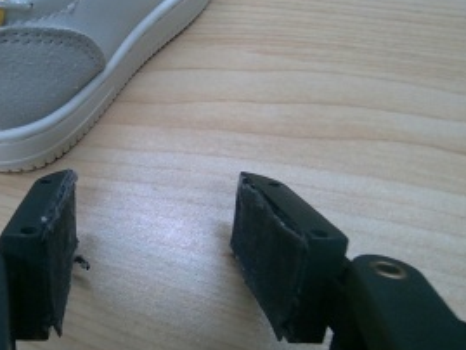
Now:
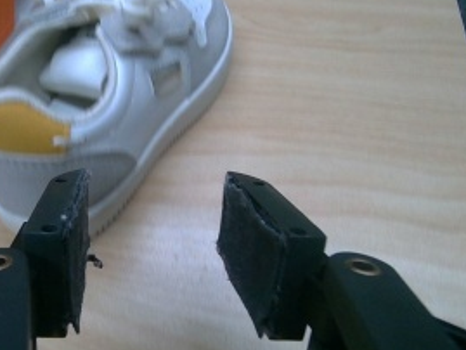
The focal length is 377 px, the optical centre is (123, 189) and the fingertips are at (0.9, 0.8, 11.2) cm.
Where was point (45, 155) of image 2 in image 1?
out of view
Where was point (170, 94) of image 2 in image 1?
out of view
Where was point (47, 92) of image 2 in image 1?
out of view
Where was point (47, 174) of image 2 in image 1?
out of view
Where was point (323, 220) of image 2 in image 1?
[332, 145]
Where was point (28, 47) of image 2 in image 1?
out of view
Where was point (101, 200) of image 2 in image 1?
[61, 107]
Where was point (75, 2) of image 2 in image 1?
out of view
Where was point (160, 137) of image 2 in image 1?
[136, 37]
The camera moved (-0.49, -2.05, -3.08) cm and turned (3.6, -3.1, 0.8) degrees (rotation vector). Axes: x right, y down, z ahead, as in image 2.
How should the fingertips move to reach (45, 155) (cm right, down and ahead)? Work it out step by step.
Same point in image 1: out of view, so can't triangulate
Depth ~ 11.8 cm
Right of the camera = (x - centre x) * depth / focal length = (45 - 123) * 11.8 / 377 = -2.4 cm
Down from the camera = (y - centre y) * depth / focal length = (155 - 189) * 11.8 / 377 = -1.1 cm
Offset = (right, down, depth) - fingertips = (-2.4, -1.1, 11.8) - (0.9, 0.8, 11.2) = (-3.3, -1.9, 0.6) cm
Would closing now pinch that exact spot? maybe
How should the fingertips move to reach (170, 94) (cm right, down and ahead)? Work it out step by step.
Same point in image 1: out of view, so can't triangulate
Depth ~ 15.4 cm
Right of the camera = (x - centre x) * depth / focal length = (170 - 123) * 15.4 / 377 = 1.9 cm
Down from the camera = (y - centre y) * depth / focal length = (94 - 189) * 15.4 / 377 = -3.9 cm
Offset = (right, down, depth) - fingertips = (1.9, -3.9, 15.4) - (0.9, 0.8, 11.2) = (1.0, -4.7, 4.2) cm
Would closing now pinch that exact spot? no
